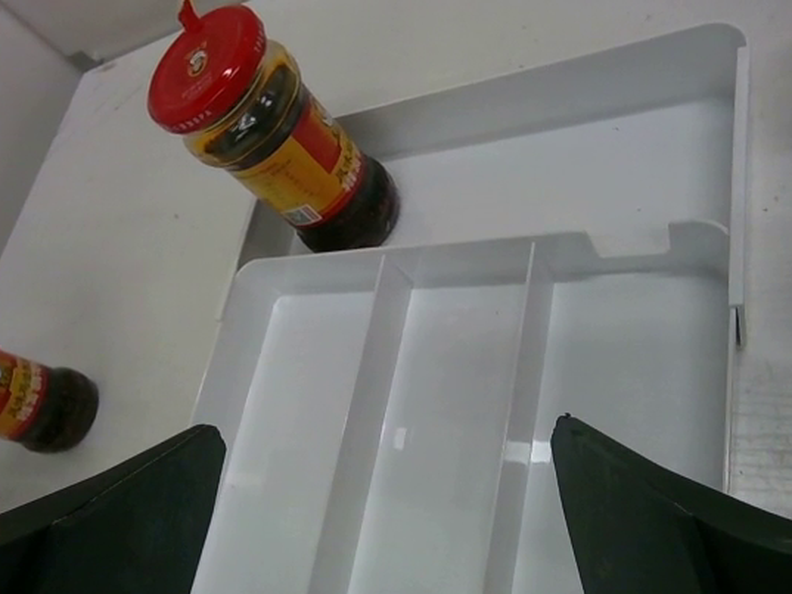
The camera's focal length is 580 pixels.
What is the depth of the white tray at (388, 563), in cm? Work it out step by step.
Physical size ≈ 26.3 cm
Opposite edges: (220, 338), (729, 399)
Apparent size = √((729 - 220)² + (399 - 338)²) = 513 px
Distance from the camera = focal length · physical size / apparent size = 580 · 26.3 / 513 = 29.7 cm
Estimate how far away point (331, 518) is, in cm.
26.7
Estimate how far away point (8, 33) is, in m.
0.694
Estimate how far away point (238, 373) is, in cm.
34.9
